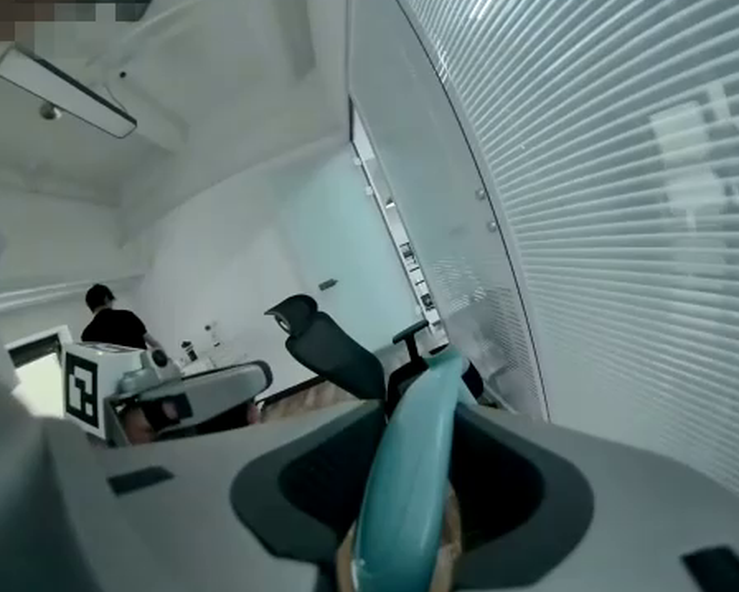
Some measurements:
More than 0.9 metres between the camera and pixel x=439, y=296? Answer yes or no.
Yes

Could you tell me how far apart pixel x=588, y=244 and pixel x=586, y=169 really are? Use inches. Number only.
6.0

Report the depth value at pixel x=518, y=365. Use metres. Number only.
0.858

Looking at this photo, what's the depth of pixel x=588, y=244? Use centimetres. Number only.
36.1

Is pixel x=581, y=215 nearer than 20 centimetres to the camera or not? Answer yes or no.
No

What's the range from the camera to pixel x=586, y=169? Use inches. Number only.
11.6

